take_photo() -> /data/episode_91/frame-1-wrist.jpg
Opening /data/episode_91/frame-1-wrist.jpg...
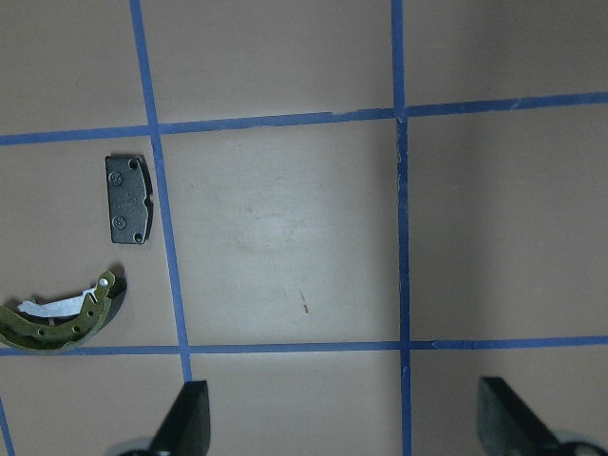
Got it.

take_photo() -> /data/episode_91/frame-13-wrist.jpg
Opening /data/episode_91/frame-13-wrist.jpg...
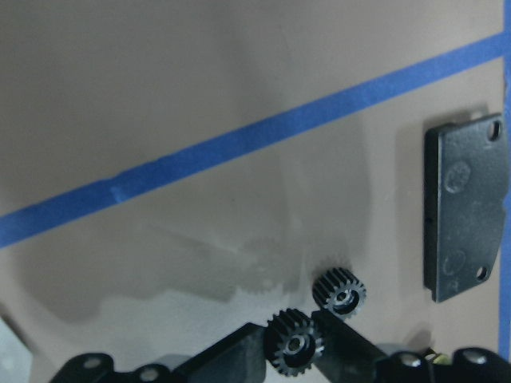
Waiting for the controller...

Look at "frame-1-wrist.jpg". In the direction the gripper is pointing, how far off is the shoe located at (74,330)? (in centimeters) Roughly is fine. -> Close to 30 cm.
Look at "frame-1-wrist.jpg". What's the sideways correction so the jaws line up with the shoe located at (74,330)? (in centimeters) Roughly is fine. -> 26 cm left, more or less.
